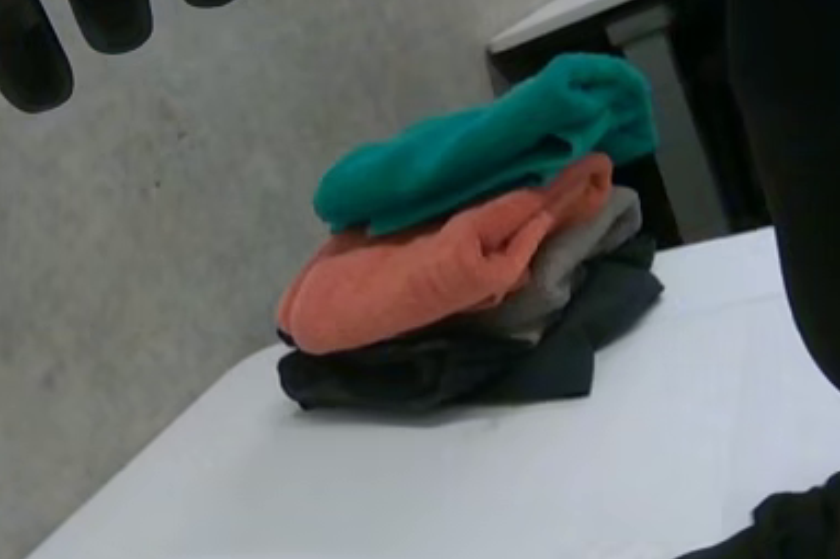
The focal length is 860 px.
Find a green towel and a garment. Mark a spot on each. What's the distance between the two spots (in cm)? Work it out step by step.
Green towel: pixel (586, 104), depth ≈ 53.5 cm
Garment: pixel (367, 290), depth ≈ 58.0 cm
Difference in the image plane ≈ 17.9 cm
Depth difference = 58.0 - 53.5 = 4.5 cm
Distance = √(difference in the image plane² + depth difference²) = √(17.9² + 4.5²) = 18.5 cm
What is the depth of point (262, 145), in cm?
105.8
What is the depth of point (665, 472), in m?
0.438
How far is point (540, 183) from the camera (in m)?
0.561
